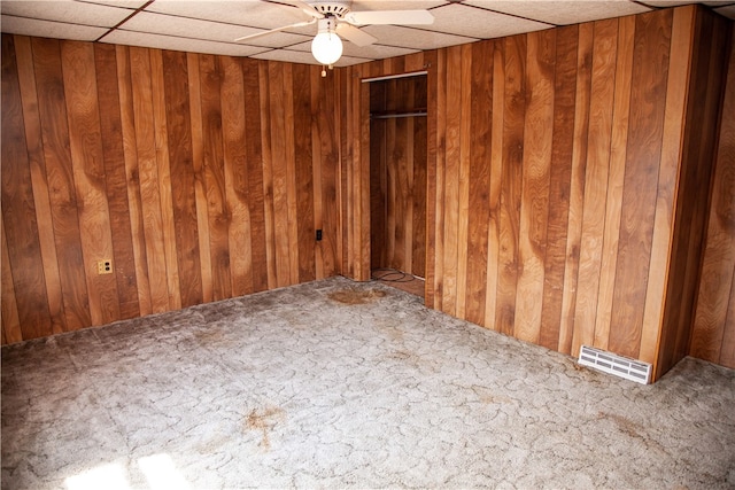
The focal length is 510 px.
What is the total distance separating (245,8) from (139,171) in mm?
1941

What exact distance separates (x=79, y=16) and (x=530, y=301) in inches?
136

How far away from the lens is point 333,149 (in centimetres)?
530

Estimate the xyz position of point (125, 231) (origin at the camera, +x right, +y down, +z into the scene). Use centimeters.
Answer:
(-196, -11, 414)

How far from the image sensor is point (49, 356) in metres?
3.54

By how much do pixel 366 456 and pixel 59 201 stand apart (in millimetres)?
2994

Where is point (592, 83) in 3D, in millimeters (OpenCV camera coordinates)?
(1406, -1014, 3197)

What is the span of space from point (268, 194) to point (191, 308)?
1268mm

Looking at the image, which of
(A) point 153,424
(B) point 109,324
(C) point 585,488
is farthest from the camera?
(B) point 109,324

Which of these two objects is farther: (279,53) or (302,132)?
(302,132)

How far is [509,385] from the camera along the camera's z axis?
10.3ft

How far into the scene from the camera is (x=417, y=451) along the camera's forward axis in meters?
2.48

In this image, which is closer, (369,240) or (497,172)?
(497,172)

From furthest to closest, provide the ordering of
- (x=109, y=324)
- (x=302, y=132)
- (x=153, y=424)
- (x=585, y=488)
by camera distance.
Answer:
(x=302, y=132) → (x=109, y=324) → (x=153, y=424) → (x=585, y=488)

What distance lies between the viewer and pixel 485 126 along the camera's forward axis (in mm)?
3830

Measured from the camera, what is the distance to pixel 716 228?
3346mm

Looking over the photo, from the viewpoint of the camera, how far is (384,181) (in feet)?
18.9

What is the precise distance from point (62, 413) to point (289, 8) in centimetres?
255

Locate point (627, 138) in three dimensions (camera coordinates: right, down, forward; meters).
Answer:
(1.57, -0.64, 3.08)

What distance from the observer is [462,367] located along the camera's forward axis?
3.37 metres

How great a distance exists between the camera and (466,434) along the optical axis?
2.62 m

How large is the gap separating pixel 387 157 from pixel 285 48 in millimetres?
1930

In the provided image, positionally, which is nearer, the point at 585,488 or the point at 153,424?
the point at 585,488
